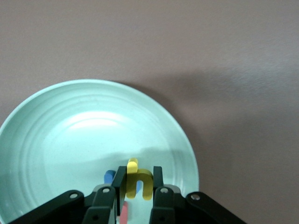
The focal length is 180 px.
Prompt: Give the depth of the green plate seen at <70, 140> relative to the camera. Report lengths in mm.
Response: roughly 190 mm

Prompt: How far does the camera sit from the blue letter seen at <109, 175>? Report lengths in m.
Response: roughly 0.186 m

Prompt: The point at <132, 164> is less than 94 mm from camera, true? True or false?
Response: false

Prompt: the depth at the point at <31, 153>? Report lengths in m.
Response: roughly 0.189 m

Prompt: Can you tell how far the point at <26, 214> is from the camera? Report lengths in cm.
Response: roughly 9.3 cm

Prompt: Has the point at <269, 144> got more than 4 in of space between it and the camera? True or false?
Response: true

